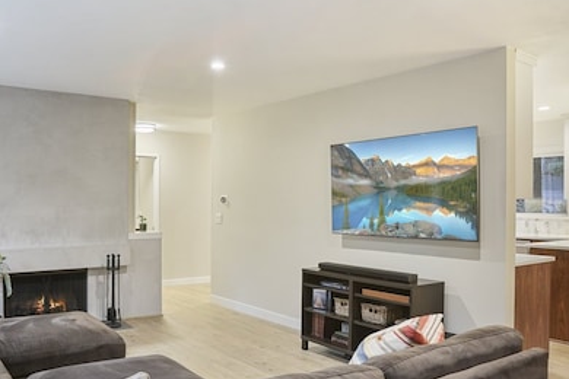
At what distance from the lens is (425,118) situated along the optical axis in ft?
14.8

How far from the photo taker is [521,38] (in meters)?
3.78

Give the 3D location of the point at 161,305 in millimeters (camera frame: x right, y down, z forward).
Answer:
(-1482, 1390, 6266)

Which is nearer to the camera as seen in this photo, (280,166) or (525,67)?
(525,67)

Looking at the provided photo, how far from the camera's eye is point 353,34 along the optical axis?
3.61m

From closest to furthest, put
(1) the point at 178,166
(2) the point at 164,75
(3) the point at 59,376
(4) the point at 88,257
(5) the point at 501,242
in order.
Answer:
(3) the point at 59,376
(5) the point at 501,242
(2) the point at 164,75
(4) the point at 88,257
(1) the point at 178,166

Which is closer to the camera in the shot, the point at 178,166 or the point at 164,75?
the point at 164,75

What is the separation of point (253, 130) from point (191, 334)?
2.51 meters

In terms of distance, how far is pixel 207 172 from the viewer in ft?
28.9

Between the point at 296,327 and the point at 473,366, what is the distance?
3868 mm

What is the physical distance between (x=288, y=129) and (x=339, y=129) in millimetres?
799

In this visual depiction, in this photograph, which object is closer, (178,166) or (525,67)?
(525,67)

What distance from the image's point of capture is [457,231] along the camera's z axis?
166 inches

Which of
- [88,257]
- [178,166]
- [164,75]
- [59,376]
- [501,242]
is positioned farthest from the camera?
[178,166]

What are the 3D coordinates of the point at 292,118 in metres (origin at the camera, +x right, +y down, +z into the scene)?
(0.08, -0.77, 5.87)

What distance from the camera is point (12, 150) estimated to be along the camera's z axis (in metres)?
5.18

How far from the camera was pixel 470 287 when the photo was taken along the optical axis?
4.19 metres

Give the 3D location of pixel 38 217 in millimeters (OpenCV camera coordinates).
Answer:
(-2545, 294, 5338)

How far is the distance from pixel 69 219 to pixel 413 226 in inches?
138

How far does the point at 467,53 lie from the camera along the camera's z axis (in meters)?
4.11

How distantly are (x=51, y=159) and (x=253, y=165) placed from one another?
7.48 ft

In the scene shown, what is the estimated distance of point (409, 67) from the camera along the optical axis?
4549mm

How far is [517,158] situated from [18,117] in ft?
15.0
